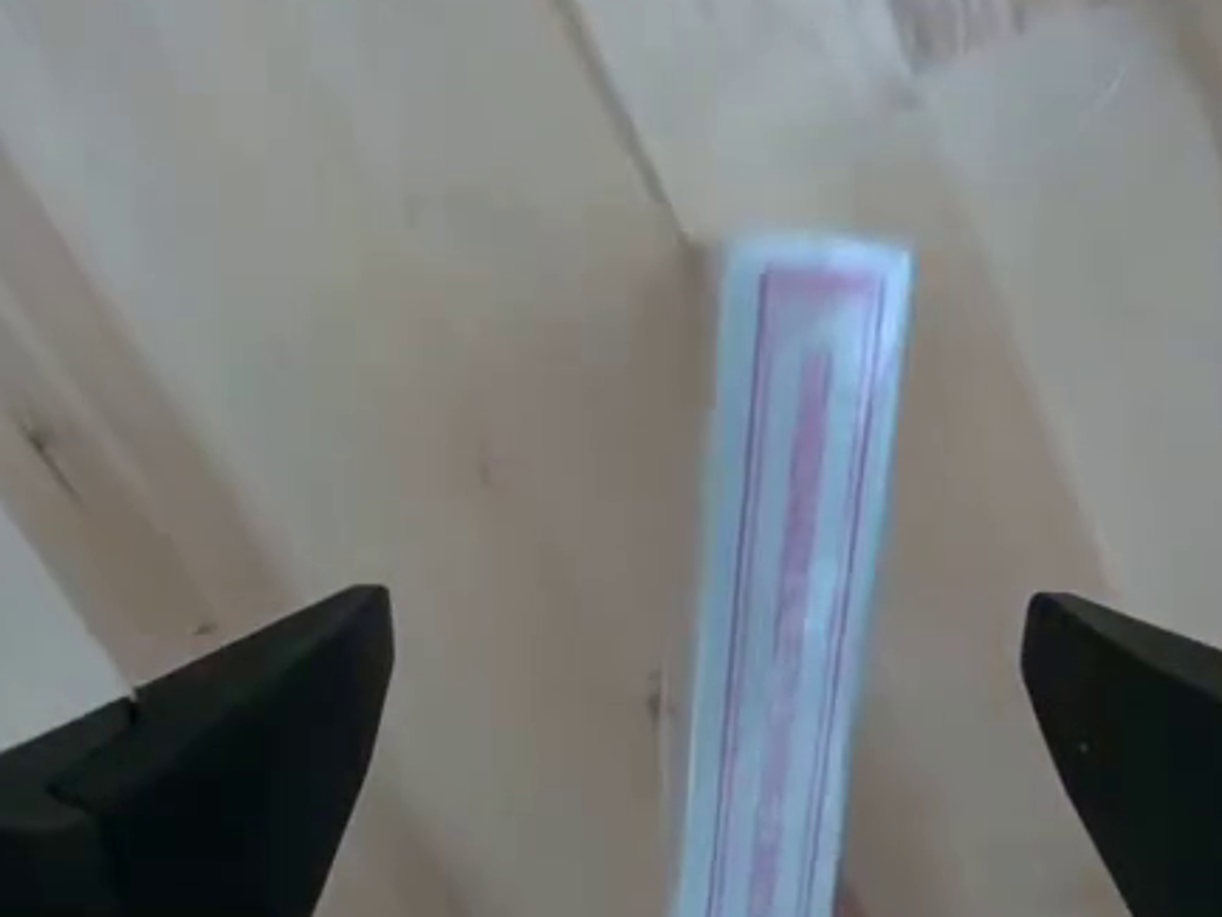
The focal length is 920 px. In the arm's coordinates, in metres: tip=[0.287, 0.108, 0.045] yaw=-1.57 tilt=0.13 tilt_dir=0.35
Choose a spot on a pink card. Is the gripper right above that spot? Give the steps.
Pink card: at (791, 579)
Where the gripper would land: (702, 501)
Gap right in the image ≈ 0.007 m
Gap up in the image ≈ 0.009 m, after correcting for the viewing angle (in raw pixels, the point is below the landing spot)
Image right, in the arm's axes = (cos(yaw), sin(yaw)) = (cos(-1.57), sin(-1.57)) = (0.001, -1.000)
Image up, in the arm's axes = (-sin(yaw), cos(yaw)) = (1.000, 0.001)
Move = gap right × image right + gap up × image up = 0.007 × (0.001, -1.000) + 0.009 × (1.000, 0.001) = (0.009, -0.007) m
Goal = tip + move = (0.287, 0.108) + (0.009, -0.007) = (0.296, 0.101) m
Length of the move = √(0.009² + (-0.007)²) = 0.011 m
Lined up (within 0.02 m)? 0.011 < 0.02, so yes
